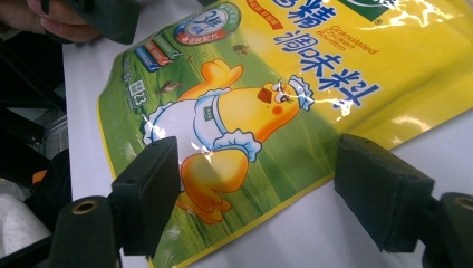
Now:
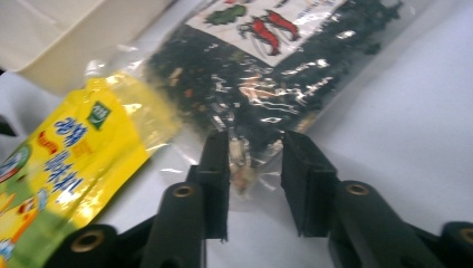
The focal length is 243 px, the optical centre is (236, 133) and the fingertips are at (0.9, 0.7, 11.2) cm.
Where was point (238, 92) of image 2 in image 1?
out of view
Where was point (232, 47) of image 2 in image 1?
out of view
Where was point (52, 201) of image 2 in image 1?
[325, 103]
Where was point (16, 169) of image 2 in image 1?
[223, 31]
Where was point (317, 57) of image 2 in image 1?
out of view
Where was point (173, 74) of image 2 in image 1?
out of view
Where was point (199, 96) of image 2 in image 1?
out of view
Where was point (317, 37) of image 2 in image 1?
out of view
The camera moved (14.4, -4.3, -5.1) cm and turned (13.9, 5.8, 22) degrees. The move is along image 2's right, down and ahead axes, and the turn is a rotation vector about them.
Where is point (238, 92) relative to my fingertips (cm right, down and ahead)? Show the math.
Same point in image 1: out of view, so can't triangulate
Estimated depth: about 14.0 cm
Right of the camera = (x - centre x) * depth / focal length = (238 - 236) * 14.0 / 243 = 0.1 cm
Down from the camera = (y - centre y) * depth / focal length = (92 - 133) * 14.0 / 243 = -2.4 cm
From the fingertips = (right, down, depth) - fingertips = (0.1, -2.4, 14.0) - (0.9, 0.7, 11.2) = (-0.8, -3.1, 2.8) cm
Would closing now pinch that exact spot? no
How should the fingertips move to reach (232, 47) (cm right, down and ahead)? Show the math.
Same point in image 1: out of view, so can't triangulate
Estimated depth: about 15.2 cm
Right of the camera = (x - centre x) * depth / focal length = (232 - 236) * 15.2 / 243 = -0.3 cm
Down from the camera = (y - centre y) * depth / focal length = (47 - 133) * 15.2 / 243 = -5.4 cm
From the fingertips = (right, down, depth) - fingertips = (-0.3, -5.4, 15.2) - (0.9, 0.7, 11.2) = (-1.2, -6.1, 4.0) cm
Would closing now pinch that exact spot? no
